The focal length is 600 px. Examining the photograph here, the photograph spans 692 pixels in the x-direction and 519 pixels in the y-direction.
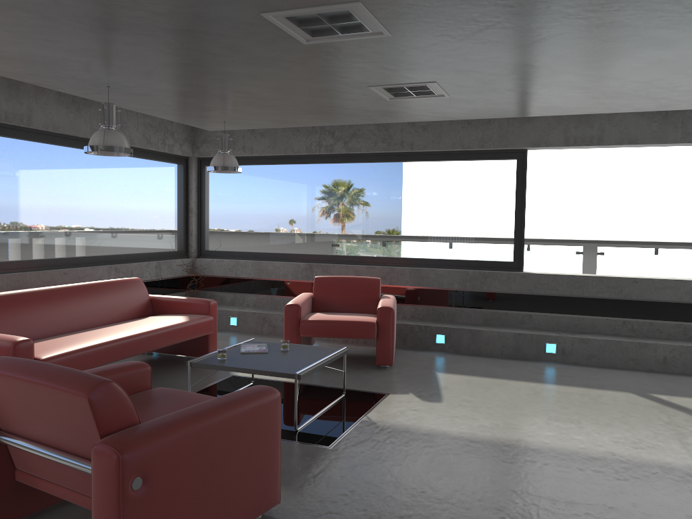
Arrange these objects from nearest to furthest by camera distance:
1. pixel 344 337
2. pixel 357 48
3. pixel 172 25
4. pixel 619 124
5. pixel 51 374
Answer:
1. pixel 51 374
2. pixel 172 25
3. pixel 357 48
4. pixel 344 337
5. pixel 619 124

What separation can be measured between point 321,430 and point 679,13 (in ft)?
11.3

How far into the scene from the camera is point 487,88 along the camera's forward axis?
485cm

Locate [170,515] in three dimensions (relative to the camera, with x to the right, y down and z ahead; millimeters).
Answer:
(-728, 1062, 2488)

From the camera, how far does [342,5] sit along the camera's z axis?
3035mm

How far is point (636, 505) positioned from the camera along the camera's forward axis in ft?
10.9

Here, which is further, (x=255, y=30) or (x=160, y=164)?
(x=160, y=164)

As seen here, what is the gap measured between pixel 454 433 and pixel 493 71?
2.65 metres

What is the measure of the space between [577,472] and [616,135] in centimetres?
440

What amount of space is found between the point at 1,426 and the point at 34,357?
5.47 feet

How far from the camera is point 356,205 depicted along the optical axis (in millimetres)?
8138

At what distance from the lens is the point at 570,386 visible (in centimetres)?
574

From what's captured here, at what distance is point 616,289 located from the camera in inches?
271

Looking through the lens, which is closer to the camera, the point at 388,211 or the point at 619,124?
the point at 619,124

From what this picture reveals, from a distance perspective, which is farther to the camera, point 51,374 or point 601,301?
point 601,301

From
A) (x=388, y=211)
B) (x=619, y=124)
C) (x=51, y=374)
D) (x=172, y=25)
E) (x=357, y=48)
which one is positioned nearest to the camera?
(x=51, y=374)

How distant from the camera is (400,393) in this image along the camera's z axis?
5.41m

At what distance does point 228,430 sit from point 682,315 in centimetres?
577

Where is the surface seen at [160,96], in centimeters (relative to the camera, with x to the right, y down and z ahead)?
(-168, -147, 542)

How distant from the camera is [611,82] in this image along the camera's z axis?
4.60 m

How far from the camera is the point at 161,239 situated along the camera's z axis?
8.42 meters

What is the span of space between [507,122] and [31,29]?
5.29 m

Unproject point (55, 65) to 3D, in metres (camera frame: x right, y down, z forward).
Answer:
(-2.11, -1.41, 4.35)
